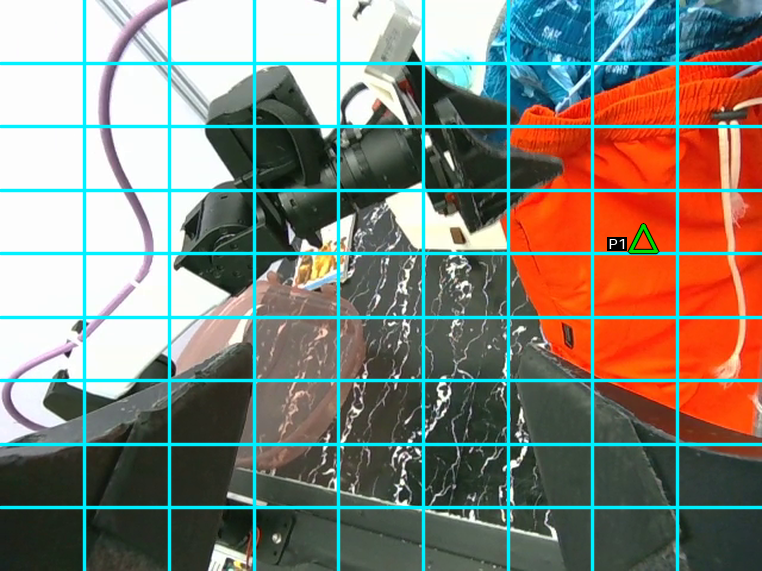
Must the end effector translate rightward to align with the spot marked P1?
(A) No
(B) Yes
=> (B) Yes
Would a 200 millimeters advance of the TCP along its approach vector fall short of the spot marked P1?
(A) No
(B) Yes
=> (B) Yes
